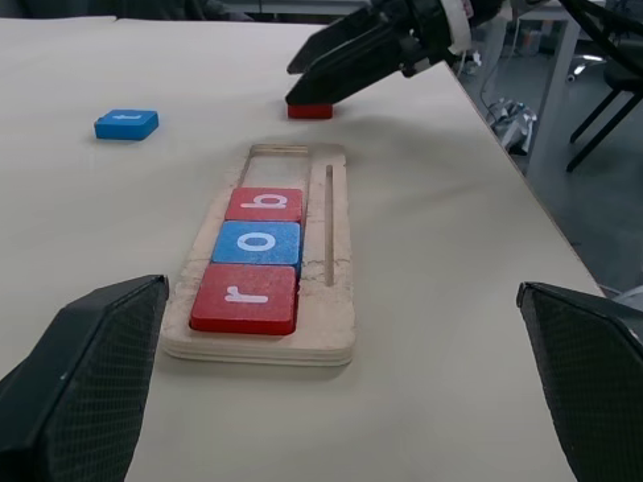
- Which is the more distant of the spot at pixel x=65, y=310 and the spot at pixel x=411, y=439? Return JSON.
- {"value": "spot at pixel x=411, y=439"}
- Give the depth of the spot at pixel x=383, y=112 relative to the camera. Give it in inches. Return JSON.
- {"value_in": 13.3}
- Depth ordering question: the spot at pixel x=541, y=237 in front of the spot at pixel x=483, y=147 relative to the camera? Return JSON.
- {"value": true}
